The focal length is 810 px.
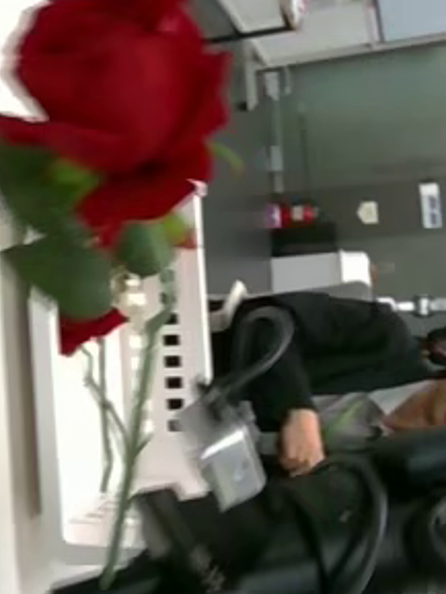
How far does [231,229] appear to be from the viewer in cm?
477.0

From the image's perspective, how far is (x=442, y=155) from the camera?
209.97 inches

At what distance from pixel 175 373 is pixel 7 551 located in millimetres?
315

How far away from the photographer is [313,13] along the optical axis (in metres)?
4.744

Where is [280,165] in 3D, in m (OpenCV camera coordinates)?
(0.386, -0.910, 5.604)

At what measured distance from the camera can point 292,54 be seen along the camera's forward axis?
5.398m

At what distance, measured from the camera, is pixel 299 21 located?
126.78 inches

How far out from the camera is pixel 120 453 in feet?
3.070

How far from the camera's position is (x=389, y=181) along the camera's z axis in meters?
5.408

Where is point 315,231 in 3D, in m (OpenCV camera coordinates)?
(0.610, -0.448, 5.527)

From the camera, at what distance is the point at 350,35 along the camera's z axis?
511.2 centimetres

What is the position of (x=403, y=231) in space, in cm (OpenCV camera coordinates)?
(115.8, -43.3, 538.5)

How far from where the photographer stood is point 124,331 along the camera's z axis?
3.137 feet
